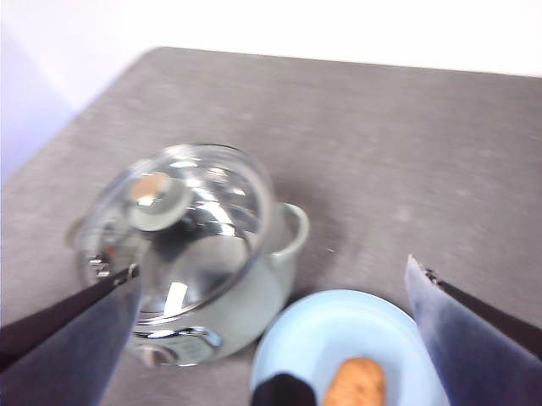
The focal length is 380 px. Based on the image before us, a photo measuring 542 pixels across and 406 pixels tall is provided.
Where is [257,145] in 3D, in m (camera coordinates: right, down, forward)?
(-0.036, -0.103, 0.689)

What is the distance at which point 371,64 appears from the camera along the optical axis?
76.2cm

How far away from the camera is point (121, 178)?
1.569 feet

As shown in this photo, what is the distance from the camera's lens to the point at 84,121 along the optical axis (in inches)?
34.16

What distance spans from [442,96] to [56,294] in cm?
70.1

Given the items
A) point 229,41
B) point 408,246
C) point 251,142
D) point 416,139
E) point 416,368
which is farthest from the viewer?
point 229,41

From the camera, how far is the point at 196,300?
369 millimetres

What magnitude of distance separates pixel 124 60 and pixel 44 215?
24.89 inches

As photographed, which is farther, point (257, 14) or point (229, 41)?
point (229, 41)

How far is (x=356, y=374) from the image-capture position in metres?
0.368

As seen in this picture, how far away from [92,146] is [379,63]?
0.610m

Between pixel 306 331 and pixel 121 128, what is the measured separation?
60.5 cm

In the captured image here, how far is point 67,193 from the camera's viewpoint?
2.370ft

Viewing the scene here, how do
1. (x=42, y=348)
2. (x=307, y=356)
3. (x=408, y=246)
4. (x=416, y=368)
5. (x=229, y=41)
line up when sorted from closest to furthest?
(x=42, y=348) < (x=416, y=368) < (x=307, y=356) < (x=408, y=246) < (x=229, y=41)

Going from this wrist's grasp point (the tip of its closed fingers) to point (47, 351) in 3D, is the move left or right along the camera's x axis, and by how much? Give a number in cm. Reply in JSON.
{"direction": "left", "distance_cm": 4.9}

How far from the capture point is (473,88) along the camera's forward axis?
2.143 feet

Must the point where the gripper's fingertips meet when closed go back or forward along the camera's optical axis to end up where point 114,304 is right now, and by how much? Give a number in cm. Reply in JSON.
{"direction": "back", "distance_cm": 2.7}

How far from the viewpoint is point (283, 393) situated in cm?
41.7

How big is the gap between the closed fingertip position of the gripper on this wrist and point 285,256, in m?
0.263

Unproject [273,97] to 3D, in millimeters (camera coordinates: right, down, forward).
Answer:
(-9, -209, 767)

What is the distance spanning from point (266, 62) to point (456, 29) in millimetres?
389

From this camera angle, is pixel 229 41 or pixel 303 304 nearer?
pixel 303 304

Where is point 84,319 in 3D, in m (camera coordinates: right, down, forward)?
(-0.047, 0.029, 0.093)

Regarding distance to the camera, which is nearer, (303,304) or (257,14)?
(303,304)

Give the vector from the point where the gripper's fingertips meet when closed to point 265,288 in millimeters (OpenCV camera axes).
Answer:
(-13, 67, 275)

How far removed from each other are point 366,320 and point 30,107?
1479 mm

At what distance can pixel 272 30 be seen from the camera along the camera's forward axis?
818 millimetres
